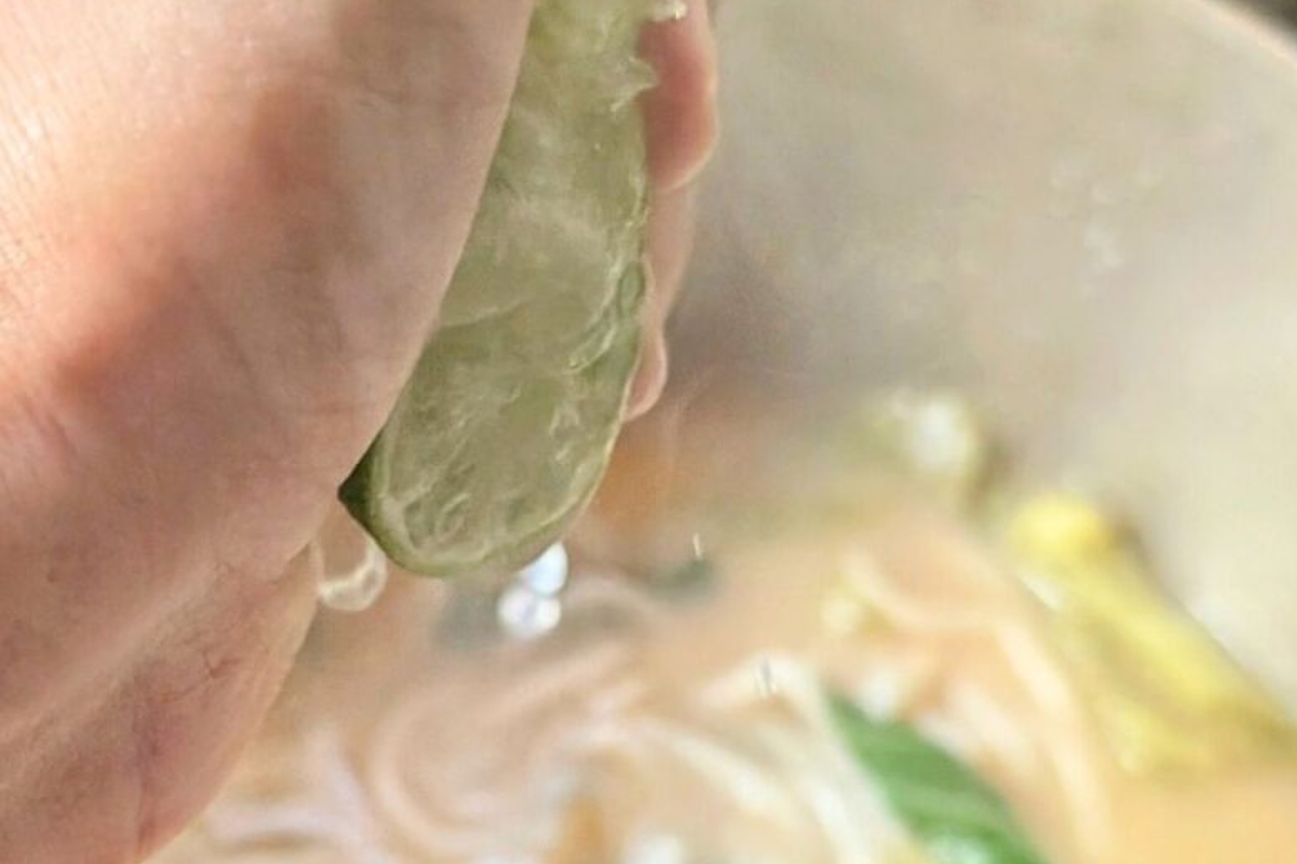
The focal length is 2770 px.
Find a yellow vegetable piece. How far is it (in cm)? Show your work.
Pixel: (1142, 647)
Endpoints: (1020, 509), (1242, 759)
Size in pixels = √((1242 − 1020)² + (759 − 509)²) = 334 px
Real size ≈ 4.3 cm
Depth = focal length × real size / size in pixels = 2770 × 4.3 / 334 = 35.7 cm
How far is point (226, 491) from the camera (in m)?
0.214
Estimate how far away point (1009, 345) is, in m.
0.371
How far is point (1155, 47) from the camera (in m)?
0.332
